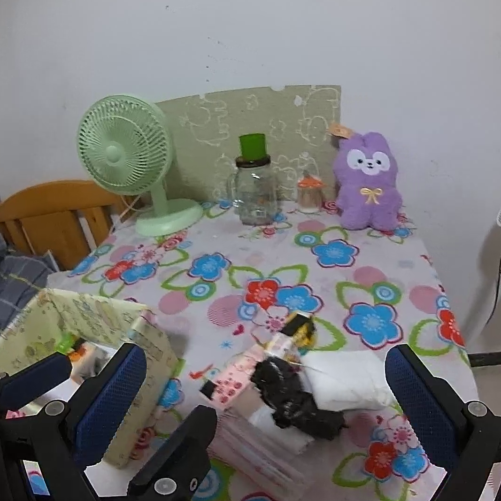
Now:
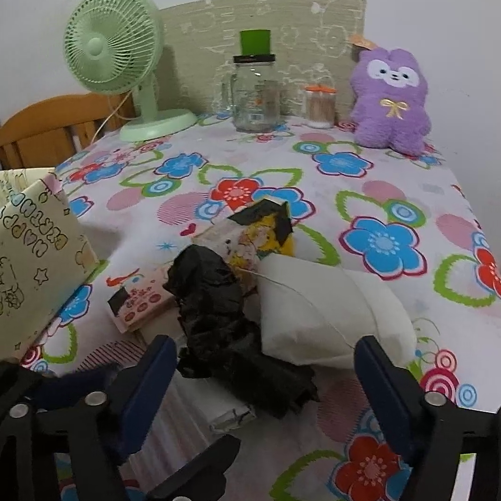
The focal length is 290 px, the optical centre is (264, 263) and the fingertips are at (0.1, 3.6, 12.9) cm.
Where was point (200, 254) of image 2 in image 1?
[277, 363]
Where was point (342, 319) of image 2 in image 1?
[356, 385]
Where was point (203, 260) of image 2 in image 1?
[279, 366]
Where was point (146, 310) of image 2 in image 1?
[235, 394]
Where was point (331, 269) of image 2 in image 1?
[344, 354]
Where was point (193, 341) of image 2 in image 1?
[282, 410]
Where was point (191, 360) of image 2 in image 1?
[281, 419]
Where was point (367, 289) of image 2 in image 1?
[367, 364]
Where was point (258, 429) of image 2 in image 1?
[319, 448]
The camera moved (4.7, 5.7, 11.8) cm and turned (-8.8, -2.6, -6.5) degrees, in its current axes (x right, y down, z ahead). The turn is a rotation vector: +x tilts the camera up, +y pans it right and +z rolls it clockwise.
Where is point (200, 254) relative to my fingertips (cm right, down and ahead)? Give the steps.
In image 1: (277, 363)
Lens distortion: small
Without the rotation = (277, 363) rotated by (8.8, 2.6, 6.5) degrees = (281, 317)
Disparity in x = 281 - 200 = 81 px
Pixels from centre = 281 - 264 = 17 px
Depth = (focal length * move right - pixels from centre * move ahead) / disparity = (290 * 4.7 - 17 * 11.8) / 81 = (1363 - 200.6) / 81 = 1162.4 / 81 = 14.4 cm
Right of the camera = (x - centre x) * depth / focal length = (200 - 264) * 14.4 / 290 = -3.2 cm
Down from the camera = (y - centre y) * depth / focal length = (254 - 263) * 14.4 / 290 = -0.4 cm
Offset = (right, down, depth) - fingertips = (-3.2, -0.4, 14.4) - (0.1, 3.6, 12.9) = (-3.3, -4.0, 1.5) cm
Would closing now pinch that exact spot? no
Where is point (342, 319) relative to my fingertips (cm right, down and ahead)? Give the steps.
In image 1: (356, 385)
Lens distortion: too large to triangulate
Depth by eye: about 13.7 cm
Right of the camera: about 3.9 cm
Down from the camera: about 2.8 cm
Offset = (right, down, depth) - fingertips = (3.9, 2.8, 13.7) - (0.1, 3.6, 12.9) = (3.8, -0.8, 0.8) cm
Would closing now pinch that exact spot? maybe
